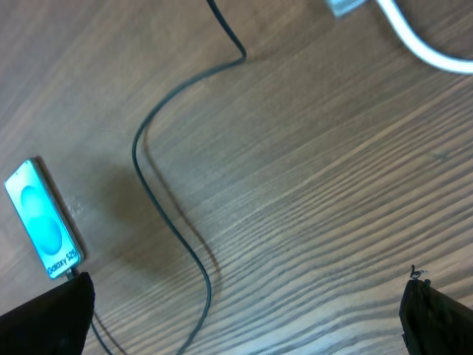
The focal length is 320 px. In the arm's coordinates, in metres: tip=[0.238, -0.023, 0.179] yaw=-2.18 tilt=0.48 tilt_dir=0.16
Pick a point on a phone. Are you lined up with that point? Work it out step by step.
Phone: pixel (41, 217)
Going straight down, the gripper lands at: (326, 199)
Error right in the picture: about -0.344 m
Error up in the picture: about -0.045 m
Picture right, in the arm's axes = (cos(yaw), sin(yaw)) = (cos(-2.18), sin(-2.18)) = (-0.572, -0.820)
Picture up, in the arm's axes = (-sin(yaw), cos(yaw)) = (0.820, -0.572)
Move = error right * picture right + error up * picture up = -0.344 * (-0.572, -0.820) + (-0.045) * (0.820, -0.572) = (0.160, 0.308) m
New position = tip + move = (0.238, -0.023) + (0.160, 0.308) = (0.398, 0.285) m
Distance to move = sqrt(0.160^2 + 0.308^2) = 0.347 m
Lined up (within 0.02 m)? 0.347 >= 0.02, so no
